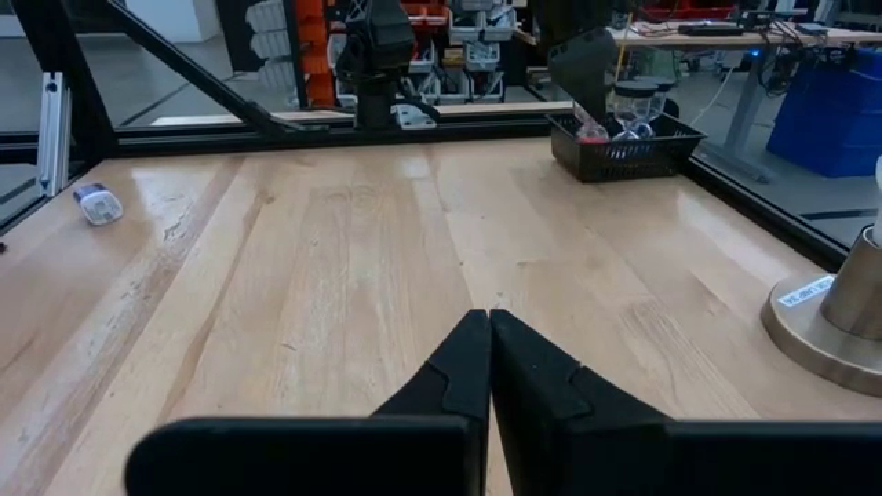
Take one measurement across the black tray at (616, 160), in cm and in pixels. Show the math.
Physical size: about 16.1 cm
Edge pixels: (553, 149), (695, 148)
Size in pixels = sqrt((695 - 553)^2 + (149 - 148)^2) = 142 px
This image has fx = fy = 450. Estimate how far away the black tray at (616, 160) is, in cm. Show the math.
Depth = focal length * physical size / size in pixels = 450 * 16.1 / 142 = 51.0 cm
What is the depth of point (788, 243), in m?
0.401
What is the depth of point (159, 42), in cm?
52.4
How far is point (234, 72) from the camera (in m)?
3.955
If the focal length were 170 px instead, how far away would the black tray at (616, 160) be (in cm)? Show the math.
Depth = focal length * physical size / size in pixels = 170 * 16.1 / 142 = 19.3 cm
